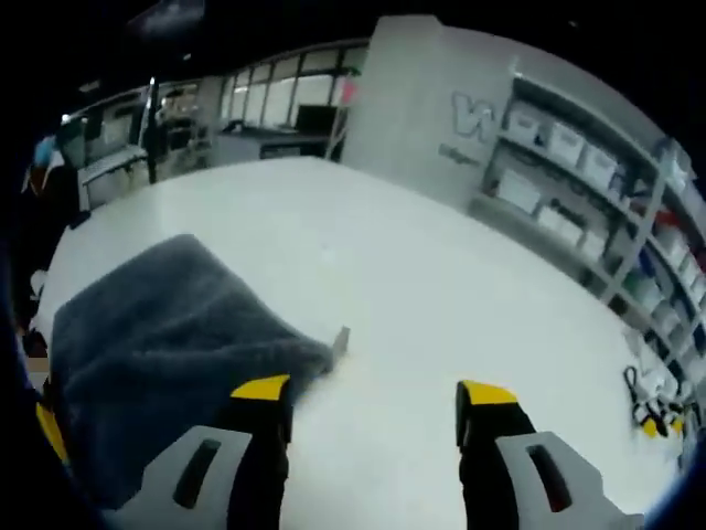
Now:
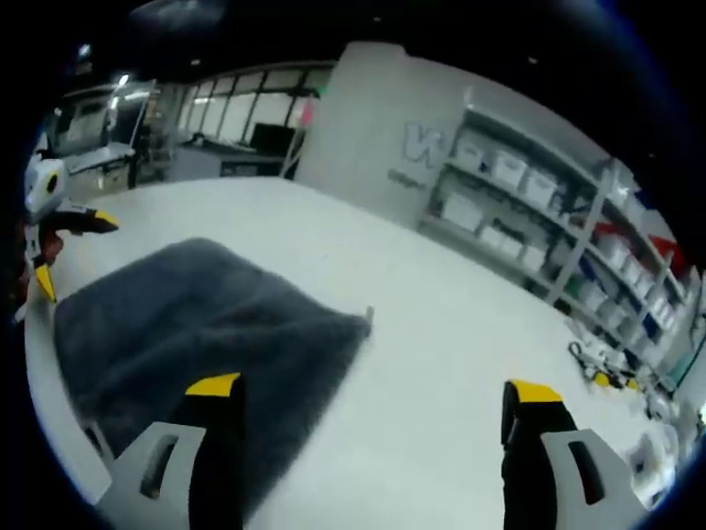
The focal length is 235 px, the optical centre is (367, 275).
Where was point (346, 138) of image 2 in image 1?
[392, 114]
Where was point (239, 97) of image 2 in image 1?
[279, 82]
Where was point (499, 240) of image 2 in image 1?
[557, 223]
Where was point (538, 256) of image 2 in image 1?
[598, 244]
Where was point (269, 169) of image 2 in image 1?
[313, 149]
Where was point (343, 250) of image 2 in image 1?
[354, 237]
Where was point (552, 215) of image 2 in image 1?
[612, 198]
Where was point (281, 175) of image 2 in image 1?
[327, 154]
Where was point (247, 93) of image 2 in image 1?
[286, 77]
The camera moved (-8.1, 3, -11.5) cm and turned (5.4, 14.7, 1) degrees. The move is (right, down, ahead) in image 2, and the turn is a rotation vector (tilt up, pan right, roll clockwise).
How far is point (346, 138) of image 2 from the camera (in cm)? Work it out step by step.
Same point in image 1: (392, 114)
Lens distortion: too large to triangulate
Depth ~ 241.8 cm
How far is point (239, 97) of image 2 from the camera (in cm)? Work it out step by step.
Same point in image 1: (279, 82)
Lens distortion: too large to triangulate
Depth ~ 305.4 cm
